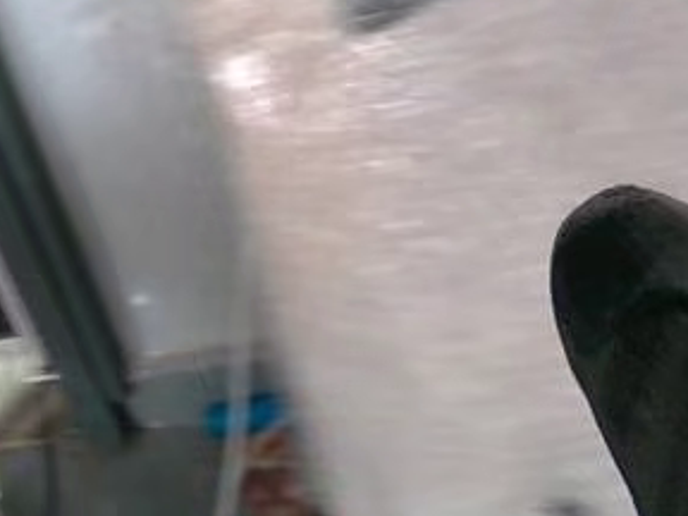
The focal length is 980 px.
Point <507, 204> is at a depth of 34.6 cm.
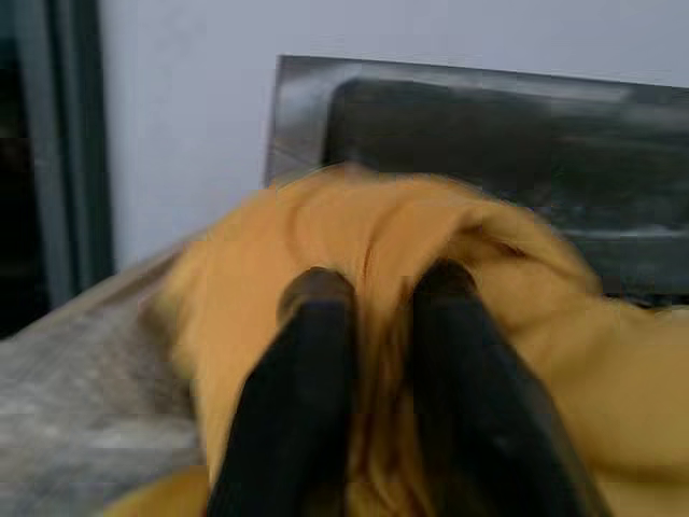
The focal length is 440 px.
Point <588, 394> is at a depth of 8.2 cm.
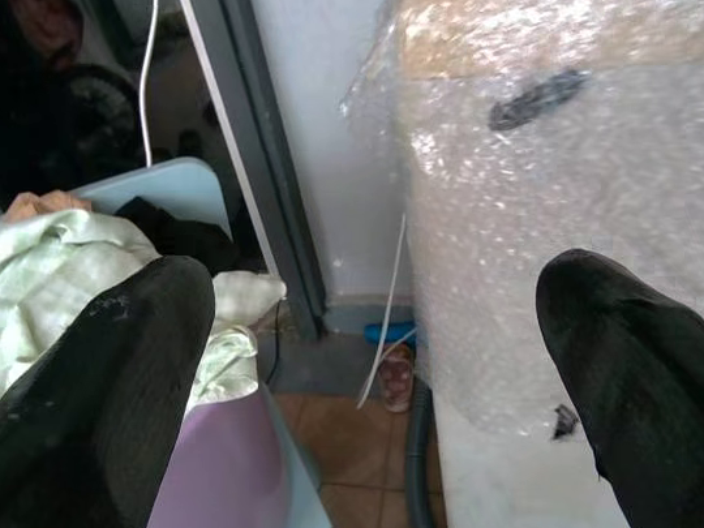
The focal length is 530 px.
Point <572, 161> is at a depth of 30.4 cm.
